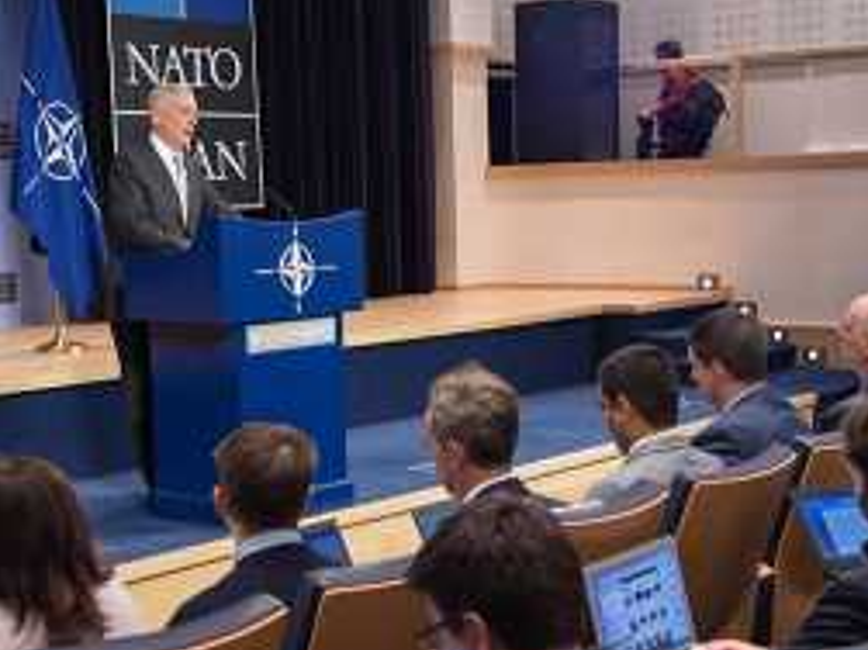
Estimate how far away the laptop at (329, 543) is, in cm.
311.9
